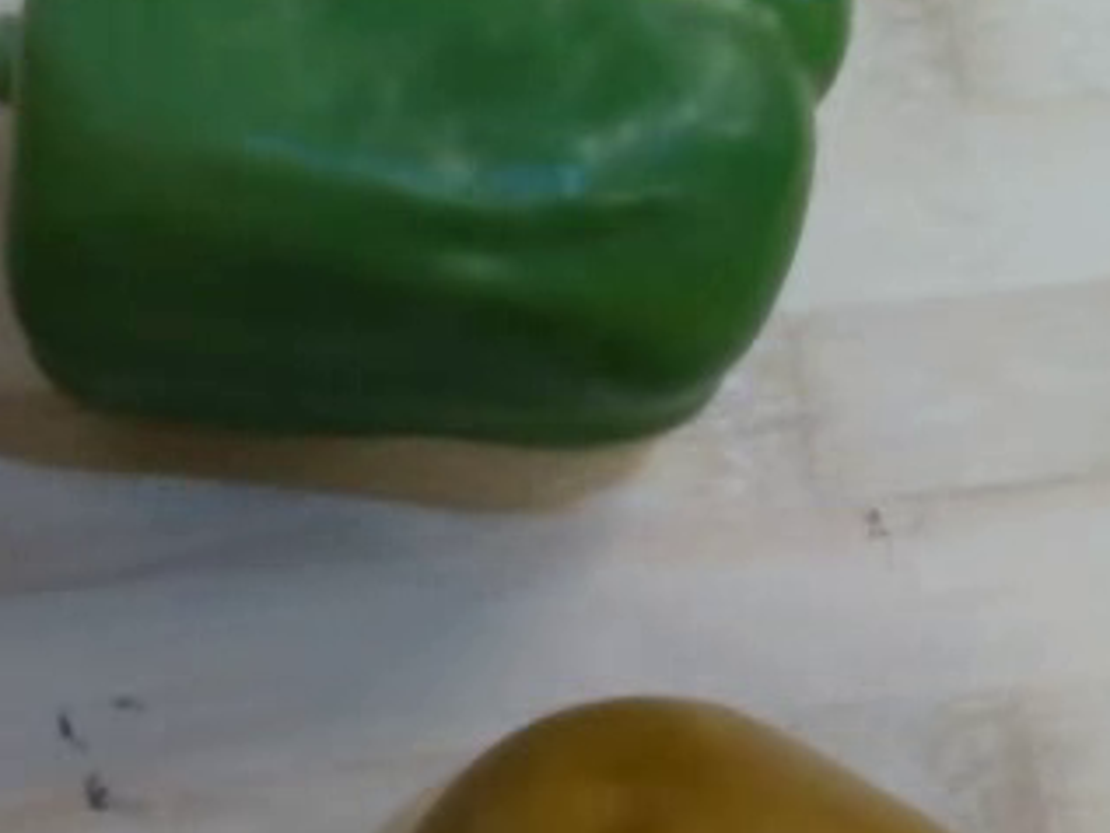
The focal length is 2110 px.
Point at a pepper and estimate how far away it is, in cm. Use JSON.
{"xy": [379, 162], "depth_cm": 19.1}
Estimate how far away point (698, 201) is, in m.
0.197
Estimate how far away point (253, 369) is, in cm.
21.5
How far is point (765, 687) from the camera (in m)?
0.250
